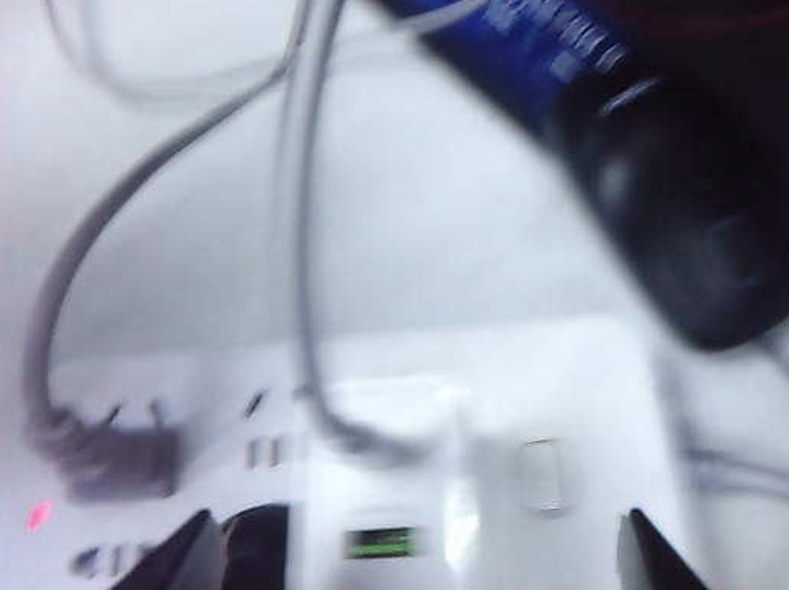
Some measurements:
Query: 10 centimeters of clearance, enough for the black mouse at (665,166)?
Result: yes
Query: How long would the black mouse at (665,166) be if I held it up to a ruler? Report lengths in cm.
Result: 9.9 centimeters
